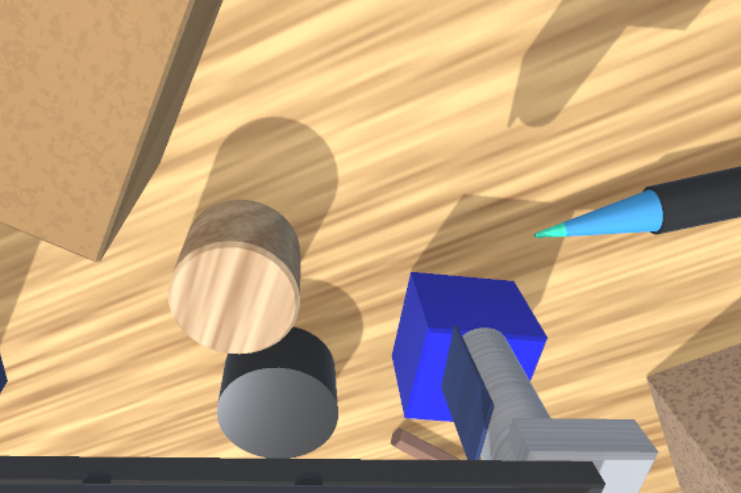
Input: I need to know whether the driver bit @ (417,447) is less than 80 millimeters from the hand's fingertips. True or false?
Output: false
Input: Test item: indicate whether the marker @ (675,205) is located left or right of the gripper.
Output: right
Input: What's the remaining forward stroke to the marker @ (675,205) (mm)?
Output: 43
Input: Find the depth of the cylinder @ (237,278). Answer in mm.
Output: 167
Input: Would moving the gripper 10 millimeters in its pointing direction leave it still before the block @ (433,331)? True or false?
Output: true
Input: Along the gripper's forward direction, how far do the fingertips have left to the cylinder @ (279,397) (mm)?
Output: 37
